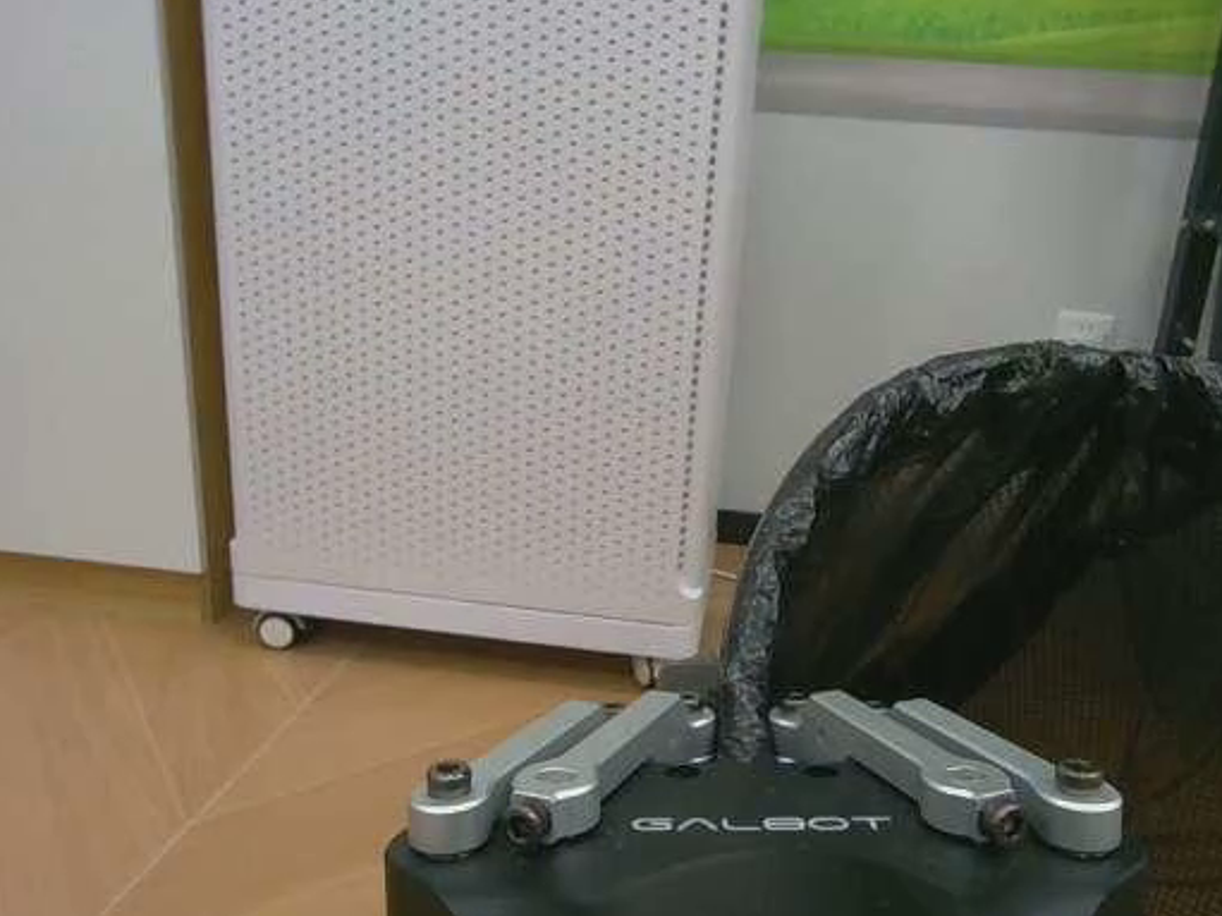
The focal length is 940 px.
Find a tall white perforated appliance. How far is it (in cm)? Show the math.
Position in the image: (477, 237)
Edges: (221, 267), (735, 267)
Span in the image = 735 − 221 = 514 px
Physical span ≈ 56.6 cm
Distance from the camera = focal length × physical span / span in the image = 940 × 56.6 / 514 = 103.5 cm
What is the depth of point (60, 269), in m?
1.081
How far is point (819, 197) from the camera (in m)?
1.438
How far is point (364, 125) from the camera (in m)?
0.971
